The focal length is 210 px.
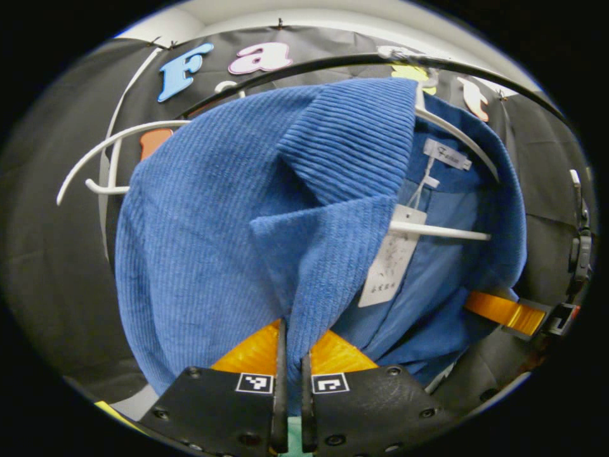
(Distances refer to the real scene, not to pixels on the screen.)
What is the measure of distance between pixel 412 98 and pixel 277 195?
0.311 ft

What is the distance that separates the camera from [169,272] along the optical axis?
0.092 metres

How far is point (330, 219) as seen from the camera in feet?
0.269

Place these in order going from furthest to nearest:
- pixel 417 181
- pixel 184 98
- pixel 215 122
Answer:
pixel 184 98, pixel 417 181, pixel 215 122

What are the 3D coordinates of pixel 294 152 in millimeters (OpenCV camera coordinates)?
(-4, -39, 85)

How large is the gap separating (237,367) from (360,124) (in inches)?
5.40

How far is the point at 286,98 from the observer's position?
0.274ft

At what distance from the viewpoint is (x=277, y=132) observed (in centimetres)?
8.8

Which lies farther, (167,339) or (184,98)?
(184,98)

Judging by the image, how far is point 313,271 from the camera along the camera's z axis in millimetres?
87

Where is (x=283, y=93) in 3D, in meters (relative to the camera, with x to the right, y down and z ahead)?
(-0.010, -0.080, 0.083)

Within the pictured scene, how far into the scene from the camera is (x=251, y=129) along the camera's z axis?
0.086 meters

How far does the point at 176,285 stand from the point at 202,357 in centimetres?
6.7

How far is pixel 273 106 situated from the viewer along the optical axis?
0.277 feet

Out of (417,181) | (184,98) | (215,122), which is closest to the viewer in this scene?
(215,122)

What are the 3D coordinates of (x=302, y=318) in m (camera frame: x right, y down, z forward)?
(0.000, 0.049, 0.089)

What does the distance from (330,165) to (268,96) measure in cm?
5.5

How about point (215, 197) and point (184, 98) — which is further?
point (184, 98)

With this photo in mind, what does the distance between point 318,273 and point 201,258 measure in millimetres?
62

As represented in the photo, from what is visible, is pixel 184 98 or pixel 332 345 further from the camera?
pixel 184 98

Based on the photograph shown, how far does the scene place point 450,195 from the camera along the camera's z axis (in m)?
0.125

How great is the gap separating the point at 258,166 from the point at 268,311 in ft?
0.323

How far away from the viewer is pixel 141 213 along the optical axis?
89mm
